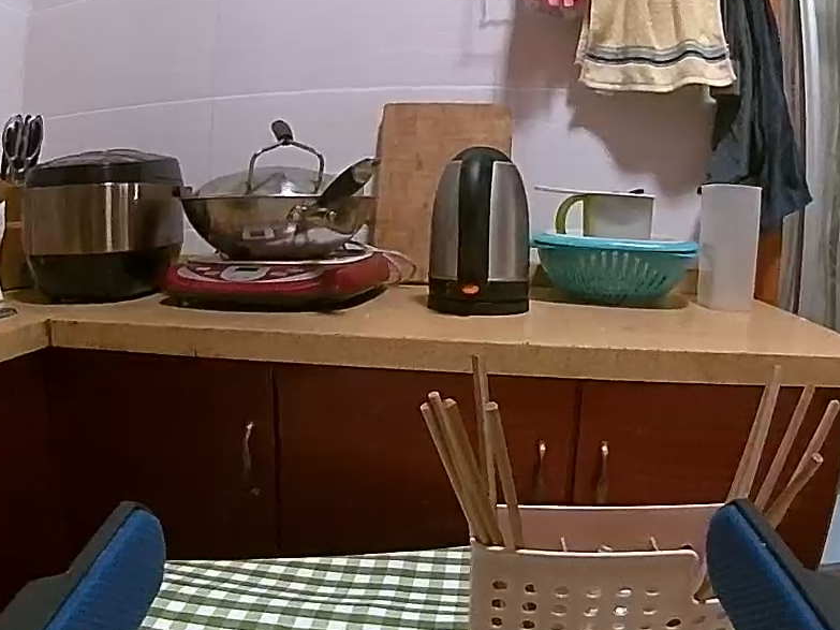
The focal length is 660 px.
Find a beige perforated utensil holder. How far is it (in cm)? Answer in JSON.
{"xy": [589, 627], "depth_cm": 37.5}
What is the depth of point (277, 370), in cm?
79.7
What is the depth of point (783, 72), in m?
1.089
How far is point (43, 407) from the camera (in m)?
0.825
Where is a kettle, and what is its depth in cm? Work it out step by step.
Position in the image: (476, 268)
Opposite edges: (431, 230), (529, 230)
Apparent size = 529 - 431 = 98 px
Real size ≈ 14.1 cm
Depth = focal length · real size / apparent size = 660 · 14.1 / 98 = 95.0 cm
